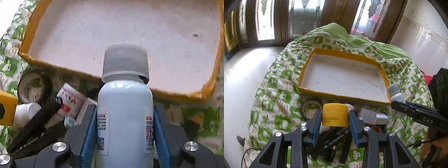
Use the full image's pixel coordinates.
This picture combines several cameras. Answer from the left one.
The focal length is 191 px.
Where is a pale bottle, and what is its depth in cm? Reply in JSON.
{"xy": [125, 124], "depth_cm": 9.7}
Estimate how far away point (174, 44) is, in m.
0.234
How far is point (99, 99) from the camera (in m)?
0.107
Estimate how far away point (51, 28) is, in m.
0.327
